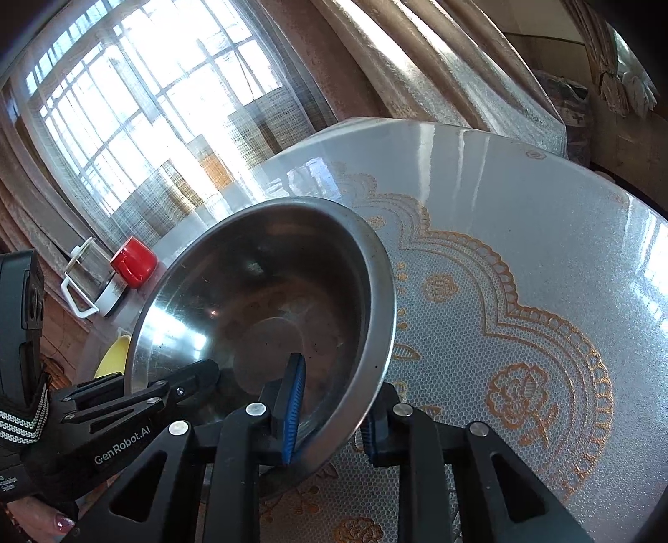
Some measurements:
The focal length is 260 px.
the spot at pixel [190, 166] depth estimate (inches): 29.8
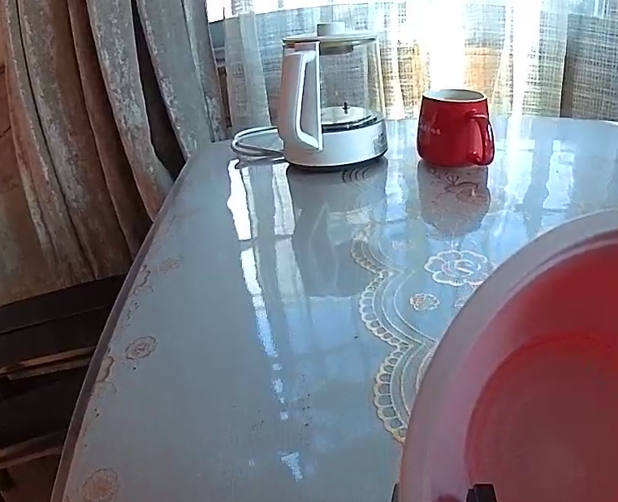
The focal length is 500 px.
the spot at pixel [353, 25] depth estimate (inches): 41.6
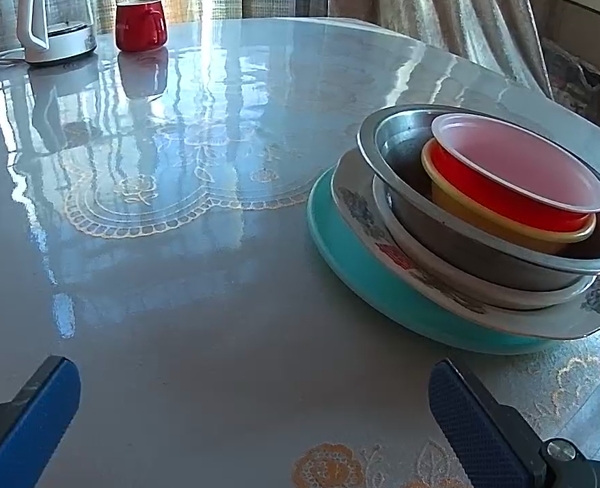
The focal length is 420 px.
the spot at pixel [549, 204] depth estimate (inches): 6.8
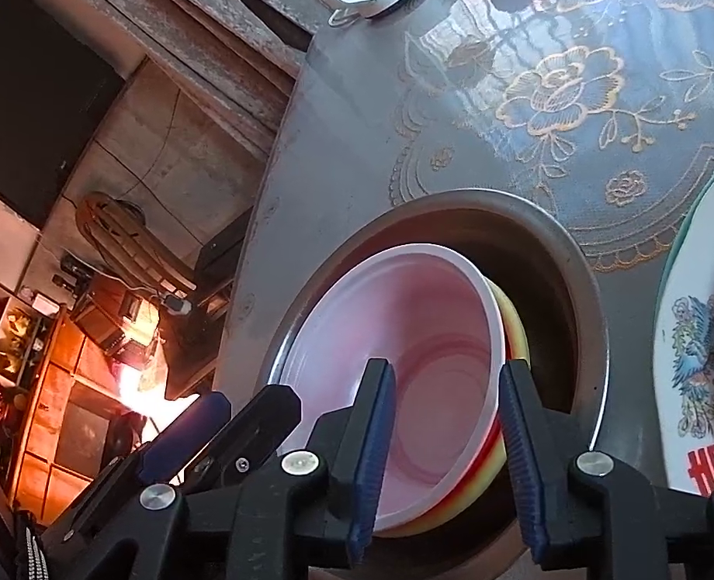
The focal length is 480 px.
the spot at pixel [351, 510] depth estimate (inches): 3.0
